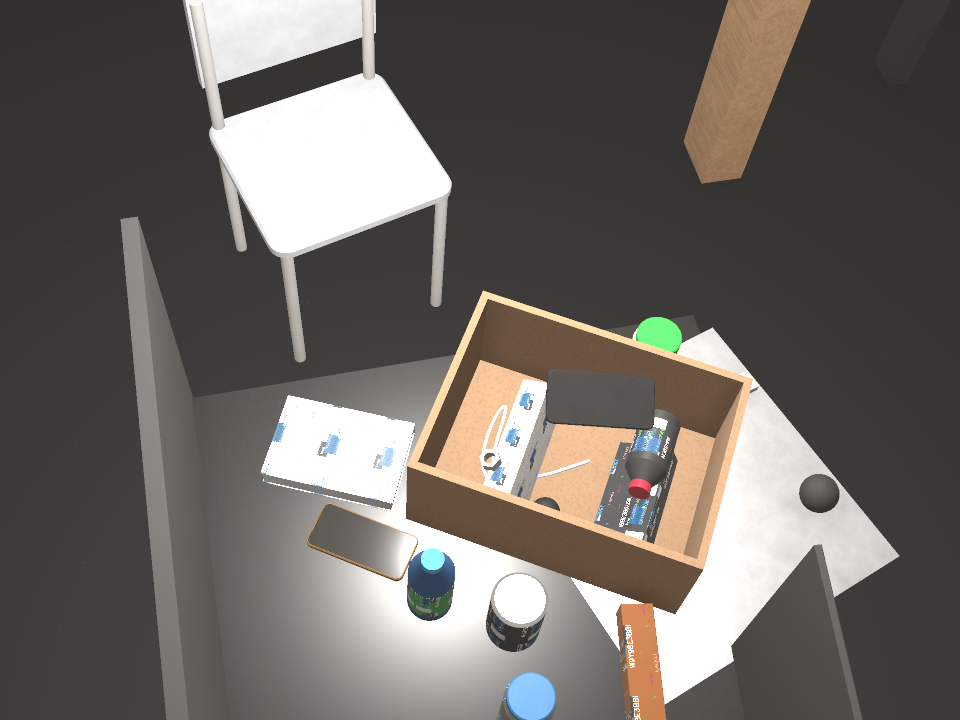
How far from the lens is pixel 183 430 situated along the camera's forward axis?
4.857 feet

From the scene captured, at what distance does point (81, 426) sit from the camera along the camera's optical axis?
105.83 inches

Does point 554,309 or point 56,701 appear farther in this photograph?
point 554,309

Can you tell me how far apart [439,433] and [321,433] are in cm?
18.5

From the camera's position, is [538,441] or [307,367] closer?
[538,441]

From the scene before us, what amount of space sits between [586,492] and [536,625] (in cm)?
26.4

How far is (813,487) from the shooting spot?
5.353 feet

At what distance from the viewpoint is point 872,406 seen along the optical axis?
286.0 centimetres

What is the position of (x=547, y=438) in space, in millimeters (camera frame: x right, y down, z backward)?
(99, 115, -1669)

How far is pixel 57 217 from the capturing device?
9.853ft

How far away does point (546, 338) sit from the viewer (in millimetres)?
1654

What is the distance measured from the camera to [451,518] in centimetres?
156.5

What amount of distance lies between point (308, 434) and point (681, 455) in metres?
0.555

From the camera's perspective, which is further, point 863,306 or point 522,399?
point 863,306

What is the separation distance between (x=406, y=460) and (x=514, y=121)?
6.021 feet

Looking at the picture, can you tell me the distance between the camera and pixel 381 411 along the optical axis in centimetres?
171.1

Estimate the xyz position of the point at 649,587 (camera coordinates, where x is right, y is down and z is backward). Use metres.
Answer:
(0.228, 0.306, -1.528)
